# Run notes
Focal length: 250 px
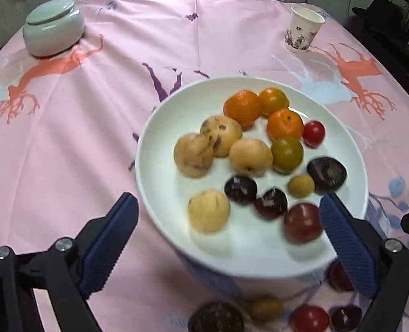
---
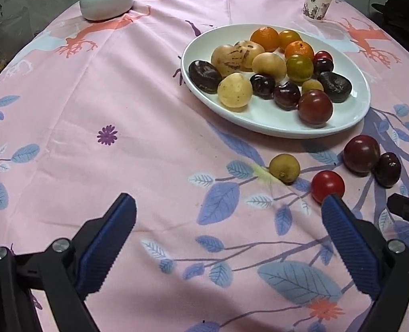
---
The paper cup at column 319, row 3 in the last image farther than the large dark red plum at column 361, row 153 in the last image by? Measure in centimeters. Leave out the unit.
21.1

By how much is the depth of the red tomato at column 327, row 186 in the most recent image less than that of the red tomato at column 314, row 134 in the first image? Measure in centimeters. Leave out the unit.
8.4

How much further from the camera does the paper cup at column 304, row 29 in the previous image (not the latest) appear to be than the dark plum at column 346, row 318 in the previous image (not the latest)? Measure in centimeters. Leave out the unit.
22.0

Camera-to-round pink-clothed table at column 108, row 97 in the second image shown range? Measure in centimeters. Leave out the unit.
29.5

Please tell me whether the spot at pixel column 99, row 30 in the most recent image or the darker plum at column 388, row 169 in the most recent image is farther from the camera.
spot at pixel column 99, row 30 in the most recent image

